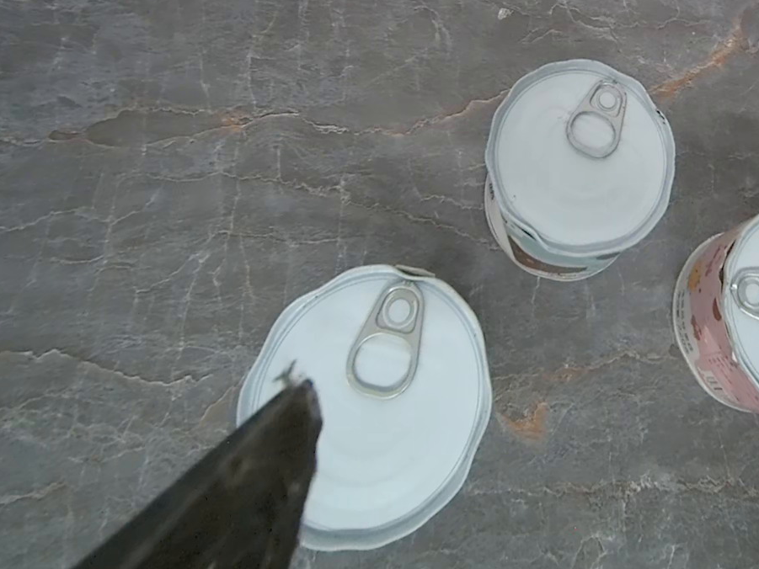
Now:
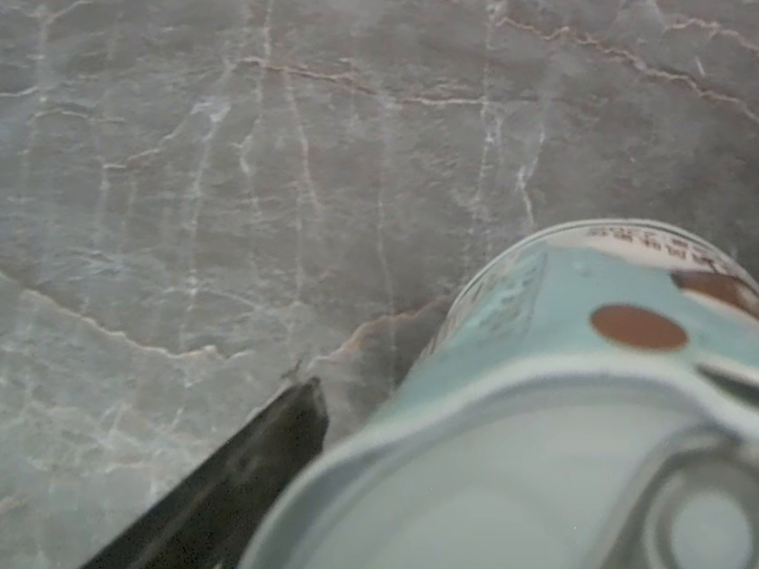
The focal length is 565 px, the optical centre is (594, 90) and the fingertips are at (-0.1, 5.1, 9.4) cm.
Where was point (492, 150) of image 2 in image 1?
[341, 260]
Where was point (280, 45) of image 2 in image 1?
[238, 223]
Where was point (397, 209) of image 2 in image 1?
[293, 293]
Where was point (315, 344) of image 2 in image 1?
[246, 366]
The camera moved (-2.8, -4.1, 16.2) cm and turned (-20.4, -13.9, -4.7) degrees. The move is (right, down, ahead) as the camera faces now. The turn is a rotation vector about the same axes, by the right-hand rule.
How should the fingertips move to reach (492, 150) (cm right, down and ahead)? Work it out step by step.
Match in image 1: (341, 260)
Lens distortion: small, but non-square pixels can throw off triangulation
Estimated depth ≈ 10.9 cm
Right of the camera = (x - centre x) · depth / focal length = (492 - 594) · 10.9 / 565 = -2.0 cm
Down from the camera = (y - centre y) · depth / focal length = (150 - 90) · 10.9 / 565 = 1.2 cm
Offset = (right, down, depth) - fingertips = (-2.0, 1.2, 10.9) - (-0.1, 5.1, 9.4) = (-1.9, -3.9, 1.5) cm
Between the fingers? no
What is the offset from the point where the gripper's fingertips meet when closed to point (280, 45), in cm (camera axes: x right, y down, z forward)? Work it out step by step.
Match in image 1: (238, 223)
Lens distortion: small
With the camera's turn undone = (238, 223) rotated by (20.4, 13.9, 4.7) degrees = (410, -6)
Disparity in x = 410 - 280 = 130 px
Pixels from centre = 410 - 594 = -184 px
Depth = (focal length · move right - pixels from centre · move ahead) / disparity = (565 · (-2.8) - (-184) · 16.2) / 130 = (-1582 - (-2980.8)) / 130 = 1398.8 / 130 = 10.8 cm
Right of the camera = (x - centre x) · depth / focal length = (280 - 594) · 10.8 / 565 = -6.0 cm
Down from the camera = (y - centre y) · depth / focal length = (45 - 90) · 10.8 / 565 = -0.9 cm
Offset = (right, down, depth) - fingertips = (-6.0, -0.9, 10.8) - (-0.1, 5.1, 9.4) = (-5.9, -6.0, 1.4) cm
Between the fingers? no
